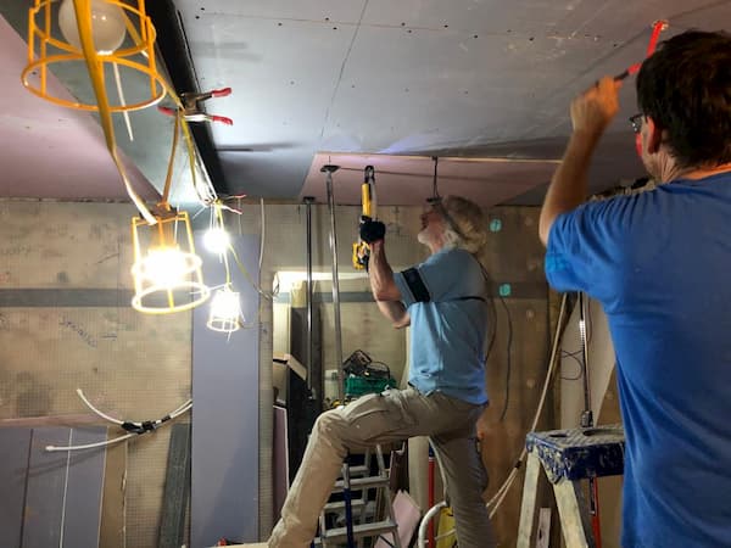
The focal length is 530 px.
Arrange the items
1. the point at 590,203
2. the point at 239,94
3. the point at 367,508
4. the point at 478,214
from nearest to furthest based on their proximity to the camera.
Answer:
1. the point at 590,203
2. the point at 239,94
3. the point at 478,214
4. the point at 367,508

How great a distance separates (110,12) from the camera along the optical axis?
0.97 m

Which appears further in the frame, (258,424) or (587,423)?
(258,424)

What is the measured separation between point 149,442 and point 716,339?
305 cm

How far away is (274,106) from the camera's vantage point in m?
1.93

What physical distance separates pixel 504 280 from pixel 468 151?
1.36 m

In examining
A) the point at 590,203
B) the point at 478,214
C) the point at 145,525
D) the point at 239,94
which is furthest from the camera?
the point at 145,525

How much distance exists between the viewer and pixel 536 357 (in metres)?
3.55

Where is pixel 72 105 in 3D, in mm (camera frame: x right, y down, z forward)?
(-535, -308, 961)

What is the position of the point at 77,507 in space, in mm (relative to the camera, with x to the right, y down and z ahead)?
(-1573, 1274, 2877)

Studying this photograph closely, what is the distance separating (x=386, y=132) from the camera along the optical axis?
7.22 feet

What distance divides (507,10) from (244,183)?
1.93m

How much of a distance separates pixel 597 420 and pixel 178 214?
2611 mm

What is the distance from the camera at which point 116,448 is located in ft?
9.93

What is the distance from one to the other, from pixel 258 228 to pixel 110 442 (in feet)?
4.95

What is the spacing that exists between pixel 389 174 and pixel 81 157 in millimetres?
1481

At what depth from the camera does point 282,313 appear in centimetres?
484

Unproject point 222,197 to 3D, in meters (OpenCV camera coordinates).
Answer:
(-0.79, -0.42, 2.89)

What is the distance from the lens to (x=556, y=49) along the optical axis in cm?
156

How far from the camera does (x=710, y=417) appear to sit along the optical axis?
78 centimetres

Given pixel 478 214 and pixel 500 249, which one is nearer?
pixel 478 214

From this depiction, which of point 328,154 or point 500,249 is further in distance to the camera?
point 500,249

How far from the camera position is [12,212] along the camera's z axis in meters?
3.11
